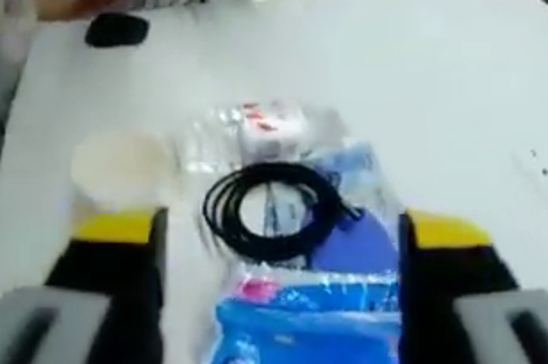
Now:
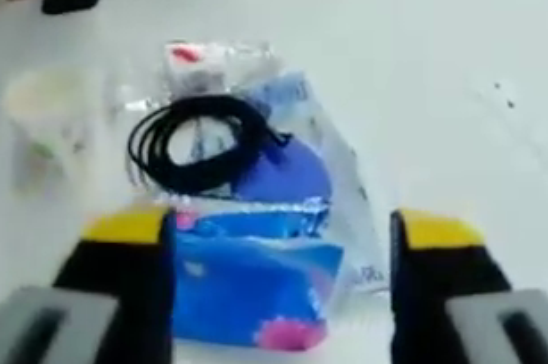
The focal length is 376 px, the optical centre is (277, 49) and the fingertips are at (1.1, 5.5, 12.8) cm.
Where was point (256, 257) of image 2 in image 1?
[338, 326]
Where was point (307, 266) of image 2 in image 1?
[387, 334]
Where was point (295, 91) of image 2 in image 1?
[361, 162]
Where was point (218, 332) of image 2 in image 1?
out of view
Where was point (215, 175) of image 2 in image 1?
[292, 247]
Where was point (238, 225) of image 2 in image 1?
[320, 297]
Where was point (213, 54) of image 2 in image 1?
[287, 124]
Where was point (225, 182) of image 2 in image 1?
[301, 254]
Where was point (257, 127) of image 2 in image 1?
[332, 201]
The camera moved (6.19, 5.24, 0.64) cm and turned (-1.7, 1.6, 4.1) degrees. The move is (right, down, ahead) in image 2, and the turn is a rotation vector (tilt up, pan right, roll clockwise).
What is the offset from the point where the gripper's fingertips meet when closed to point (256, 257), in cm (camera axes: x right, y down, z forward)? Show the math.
Match in image 1: (338, 326)
Lens distortion: too large to triangulate
Depth ≈ 18.2 cm
Right of the camera ≈ -1.2 cm
Down from the camera ≈ 11.3 cm
From the fingertips = (right, down, depth) - fingertips = (-1.2, 11.3, 18.2) - (1.1, 5.5, 12.8) = (-2.3, 5.8, 5.4) cm
Between the fingers? no
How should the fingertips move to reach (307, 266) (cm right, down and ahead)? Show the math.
Match in image 1: (387, 334)
Lens distortion: too large to triangulate
Depth ≈ 17.6 cm
Right of the camera ≈ 1.6 cm
Down from the camera ≈ 11.6 cm
From the fingertips = (right, down, depth) - fingertips = (1.6, 11.6, 17.6) - (1.1, 5.5, 12.8) = (0.5, 6.1, 4.8) cm
Between the fingers? no
